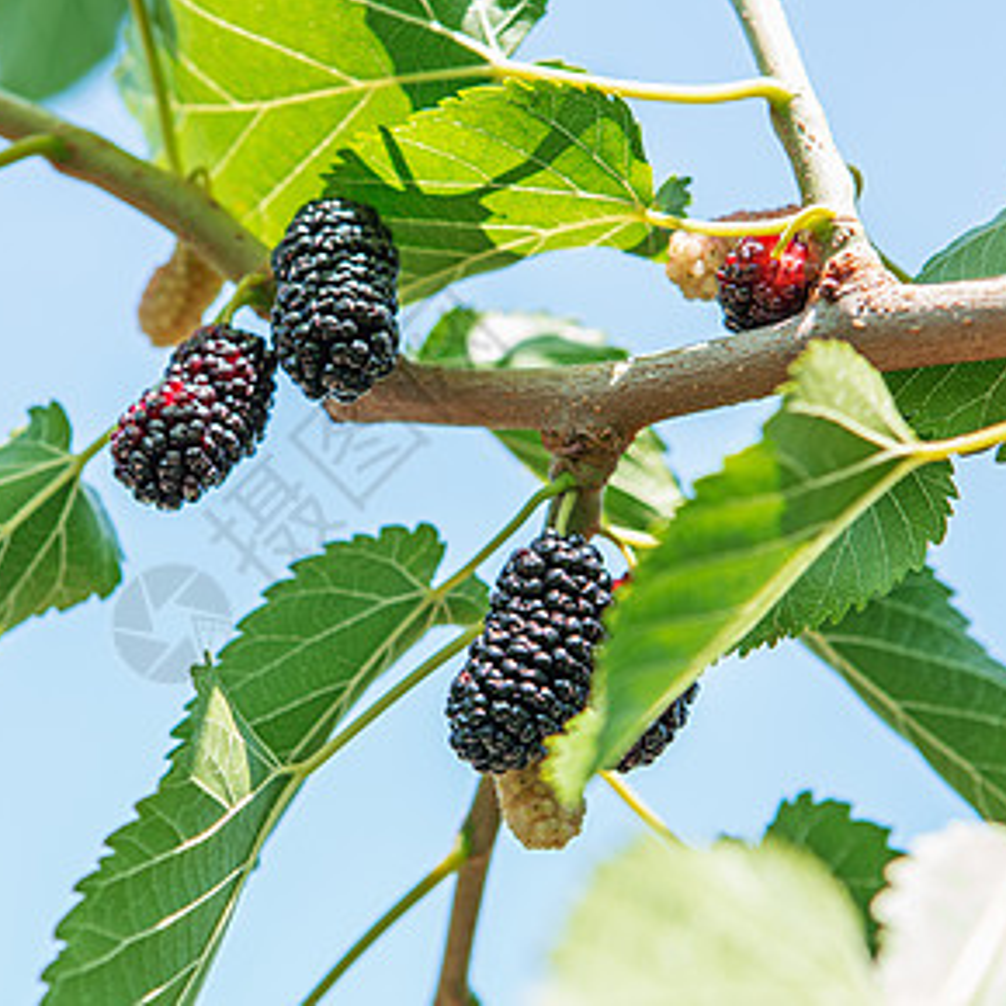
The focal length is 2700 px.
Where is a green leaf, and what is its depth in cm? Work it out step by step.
Position in the image: (761, 546)
Opposite edges: (553, 775), (893, 411)
Size in pixels = √((893 - 553)² + (775 - 411)²) = 498 px
Actual size ≈ 4.1 cm
Depth = focal length · actual size / size in pixels = 2700 · 4.1 / 498 = 22.2 cm
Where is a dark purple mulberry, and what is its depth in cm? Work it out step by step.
Position in the image: (539, 660)
Opposite edges: (508, 768), (577, 535)
Size in pixels = √((577 - 508)² + (768 - 535)²) = 243 px
Actual size ≈ 2.4 cm
Depth = focal length · actual size / size in pixels = 2700 · 2.4 / 243 = 26.7 cm
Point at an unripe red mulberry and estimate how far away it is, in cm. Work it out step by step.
Position in the image: (195, 418)
Opposite edges: (137, 497), (261, 338)
Size in pixels = √((261 - 137)² + (497 - 338)²) = 202 px
Actual size ≈ 2.2 cm
Depth = focal length · actual size / size in pixels = 2700 · 2.2 / 202 = 29.4 cm
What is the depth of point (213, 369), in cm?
28.9
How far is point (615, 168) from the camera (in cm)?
28.4
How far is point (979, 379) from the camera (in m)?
0.273
